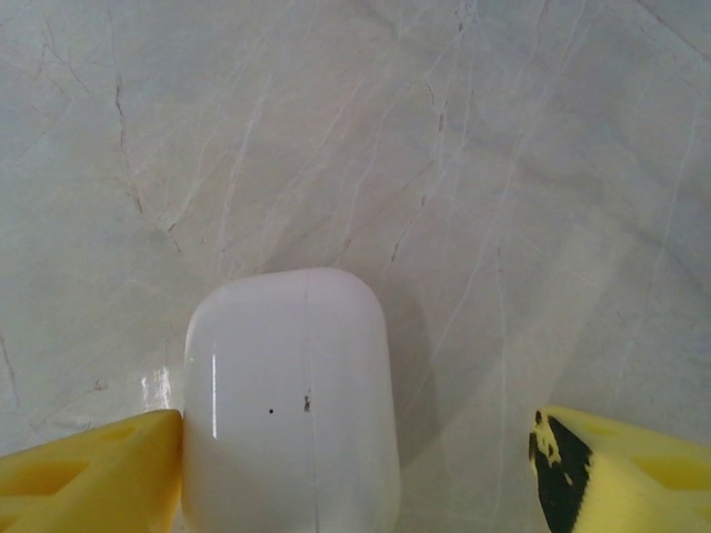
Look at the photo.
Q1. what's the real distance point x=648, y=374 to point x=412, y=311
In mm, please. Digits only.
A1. 53

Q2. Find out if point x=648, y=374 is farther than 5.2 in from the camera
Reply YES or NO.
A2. NO

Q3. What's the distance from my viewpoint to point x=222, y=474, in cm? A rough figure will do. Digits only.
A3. 8

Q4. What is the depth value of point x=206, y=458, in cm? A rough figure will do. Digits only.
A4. 8

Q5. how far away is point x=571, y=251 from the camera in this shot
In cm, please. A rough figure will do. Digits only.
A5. 10

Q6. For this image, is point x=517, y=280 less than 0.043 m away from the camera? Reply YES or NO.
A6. NO

